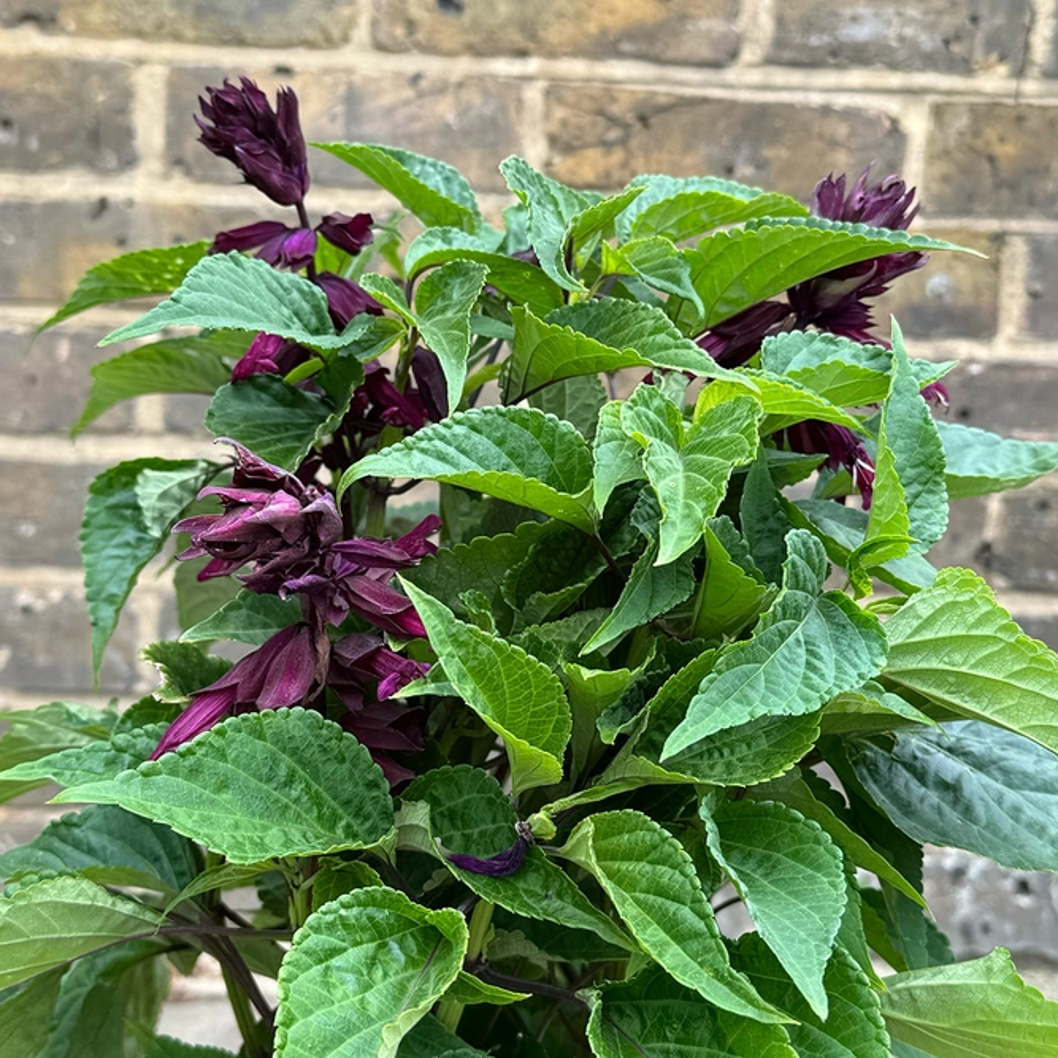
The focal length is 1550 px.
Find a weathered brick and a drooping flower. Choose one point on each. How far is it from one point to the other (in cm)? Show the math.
Weathered brick: at (368, 118), depth ≈ 96.7 cm
Drooping flower: at (254, 684), depth ≈ 46.3 cm
Gap across the image ≈ 30.3 cm
Depth gap = 96.7 − 46.3 = 50.4 cm
Distance = √(gap across the image² + depth gap²) = √(30.3² + 50.4²) = 58.8 cm
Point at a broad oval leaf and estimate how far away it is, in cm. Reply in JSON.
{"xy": [262, 789], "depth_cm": 44.0}
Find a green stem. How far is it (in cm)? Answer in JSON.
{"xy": [471, 957], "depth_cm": 48.1}
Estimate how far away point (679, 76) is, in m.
0.966
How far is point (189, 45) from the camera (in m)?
0.949
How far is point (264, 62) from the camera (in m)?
0.955
